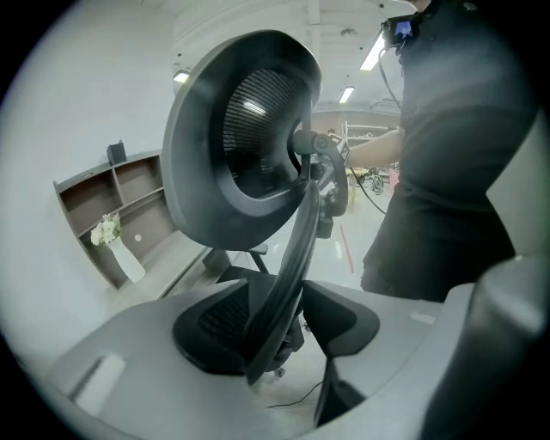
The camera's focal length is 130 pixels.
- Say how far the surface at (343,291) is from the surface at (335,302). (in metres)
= 0.012
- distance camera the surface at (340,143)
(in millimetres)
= 361
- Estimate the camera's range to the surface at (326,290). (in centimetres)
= 8.1
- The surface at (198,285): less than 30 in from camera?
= no
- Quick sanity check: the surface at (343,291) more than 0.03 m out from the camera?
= yes
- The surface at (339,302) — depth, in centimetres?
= 6.5
